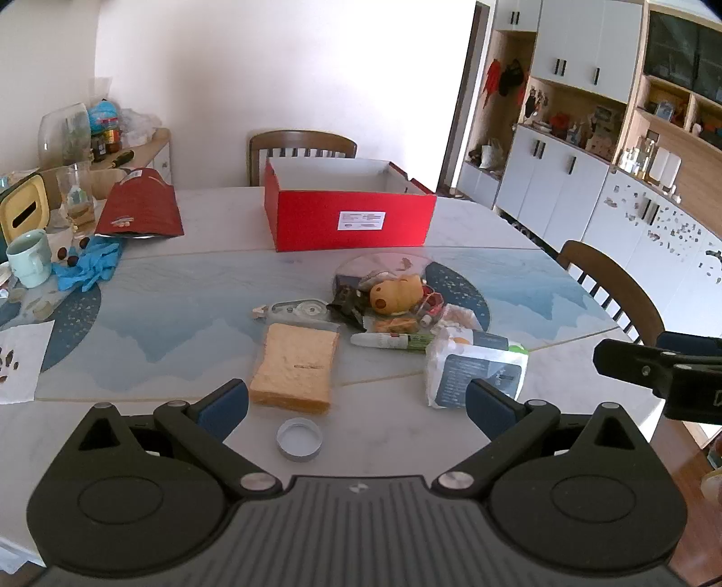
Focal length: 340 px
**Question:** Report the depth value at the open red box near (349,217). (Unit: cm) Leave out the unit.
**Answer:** 54.4

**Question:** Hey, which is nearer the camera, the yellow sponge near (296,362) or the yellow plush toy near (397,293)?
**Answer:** yellow sponge

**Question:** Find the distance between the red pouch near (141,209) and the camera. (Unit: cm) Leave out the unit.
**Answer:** 52.9

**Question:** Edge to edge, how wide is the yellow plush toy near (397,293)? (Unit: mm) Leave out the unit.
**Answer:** 44

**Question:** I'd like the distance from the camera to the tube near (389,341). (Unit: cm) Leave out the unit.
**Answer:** 39.8

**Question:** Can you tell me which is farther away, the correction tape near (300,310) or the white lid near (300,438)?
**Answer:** correction tape

